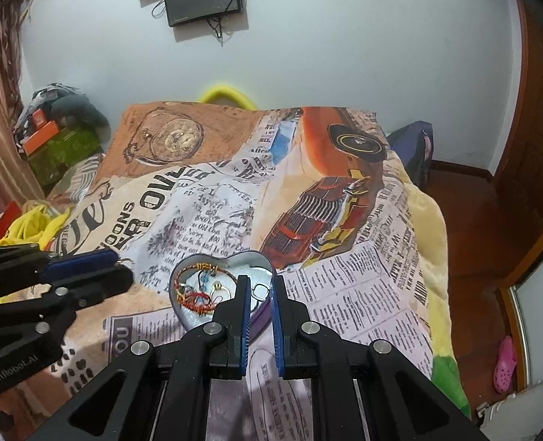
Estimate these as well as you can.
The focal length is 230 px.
If I'm looking through this camera, how far away is the point at column 69, row 283? Tell me briefly.

Around 0.083 m.

Tell me which of the point at column 314, row 281 and the point at column 224, row 96 is more distant from the lens. Tell me briefly.

I'd go with the point at column 224, row 96.

How far does the camera sit from the point at column 100, row 180? Tell me briefly.

Its depth is about 0.456 m.

distance from camera to the point at column 357, row 218? Tell me briefly.

Roughly 0.292 m from the viewpoint.

If I'm looking through this camera, how far away is the point at column 268, row 400? Tell me briefly.

It's 0.139 m away.

